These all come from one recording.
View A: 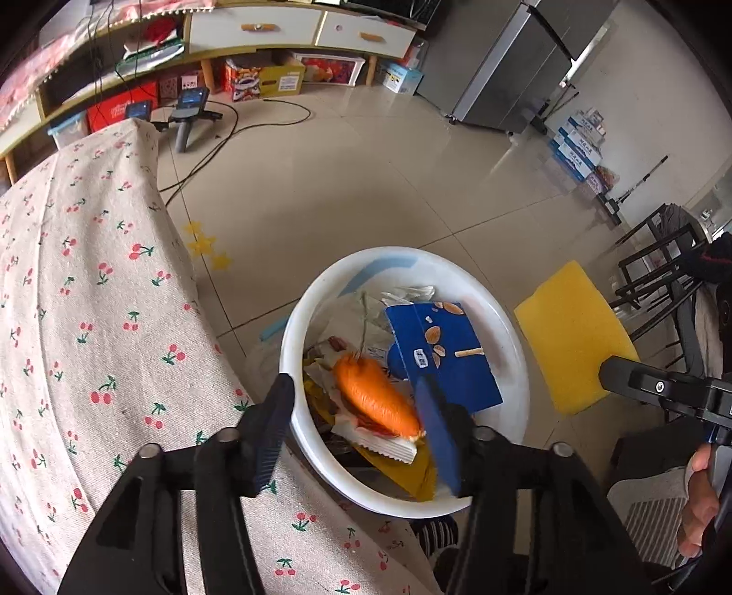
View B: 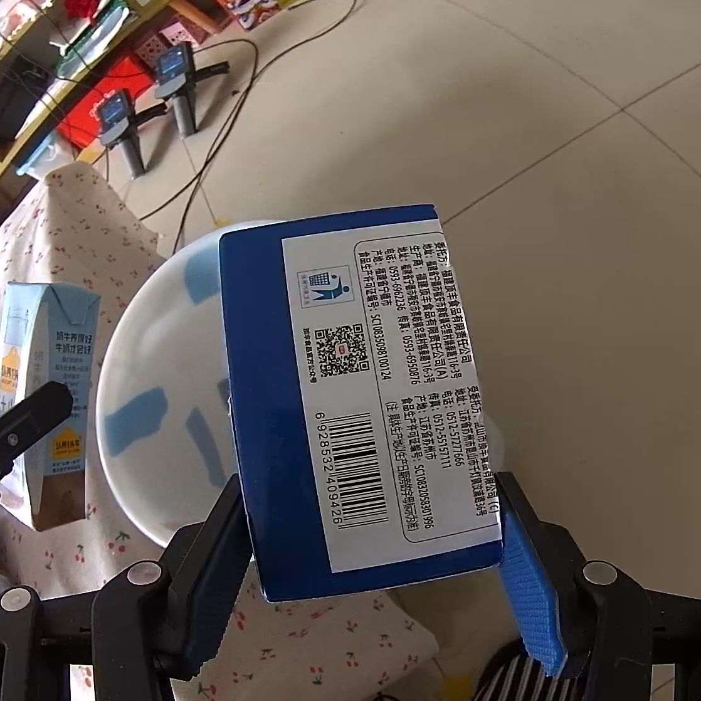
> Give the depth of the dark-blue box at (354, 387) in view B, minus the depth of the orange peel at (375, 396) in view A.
-44 mm
